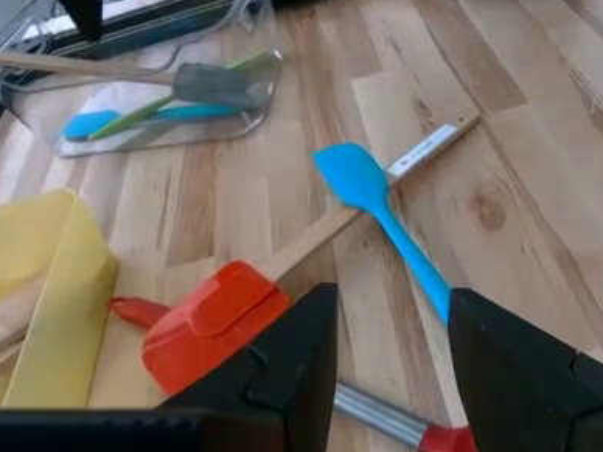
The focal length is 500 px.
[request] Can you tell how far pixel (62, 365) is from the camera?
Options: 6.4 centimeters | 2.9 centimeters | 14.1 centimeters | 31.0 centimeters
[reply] 31.0 centimeters
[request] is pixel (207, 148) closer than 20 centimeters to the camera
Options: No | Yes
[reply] No
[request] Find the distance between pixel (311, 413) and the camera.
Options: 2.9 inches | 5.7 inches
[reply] 2.9 inches
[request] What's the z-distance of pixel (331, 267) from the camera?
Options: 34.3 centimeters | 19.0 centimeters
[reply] 34.3 centimeters
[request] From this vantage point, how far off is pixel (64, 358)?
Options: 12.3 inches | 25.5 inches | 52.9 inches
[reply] 12.3 inches
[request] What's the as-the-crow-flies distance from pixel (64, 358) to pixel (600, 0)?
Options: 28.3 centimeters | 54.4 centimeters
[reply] 54.4 centimeters
